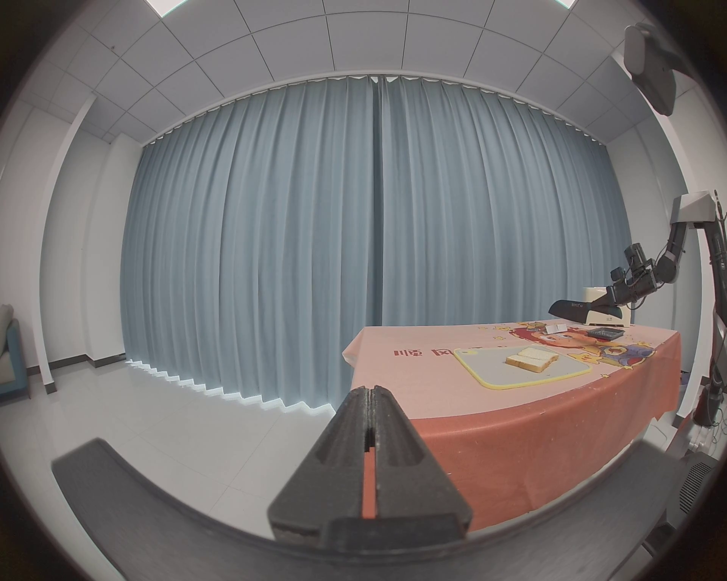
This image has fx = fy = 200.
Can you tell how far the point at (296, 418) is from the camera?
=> 119.1 centimeters.
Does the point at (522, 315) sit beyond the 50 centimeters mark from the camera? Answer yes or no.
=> Yes.
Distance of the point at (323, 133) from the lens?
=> 124.9 centimeters.
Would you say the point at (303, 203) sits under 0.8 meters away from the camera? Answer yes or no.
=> No.
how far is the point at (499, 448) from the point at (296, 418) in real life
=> 140.5 centimeters.
